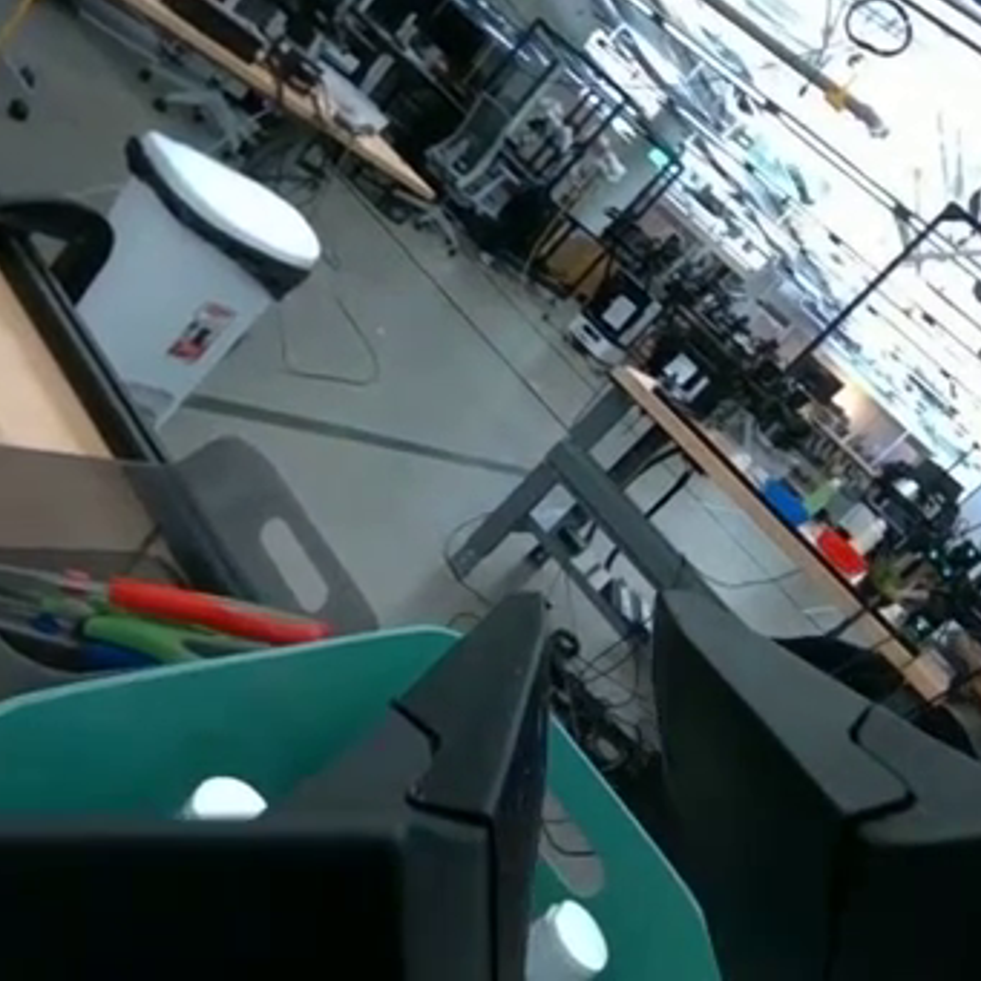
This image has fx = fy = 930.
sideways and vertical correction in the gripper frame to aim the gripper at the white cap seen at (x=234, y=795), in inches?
Left: 3.5 in, down: 5.0 in
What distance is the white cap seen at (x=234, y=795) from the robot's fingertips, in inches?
7.8 in
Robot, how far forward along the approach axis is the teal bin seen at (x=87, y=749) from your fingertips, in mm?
110 mm
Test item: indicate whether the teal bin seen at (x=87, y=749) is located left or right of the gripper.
Left
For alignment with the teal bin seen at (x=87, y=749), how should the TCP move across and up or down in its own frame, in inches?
Left: 4.9 in, down: 4.0 in
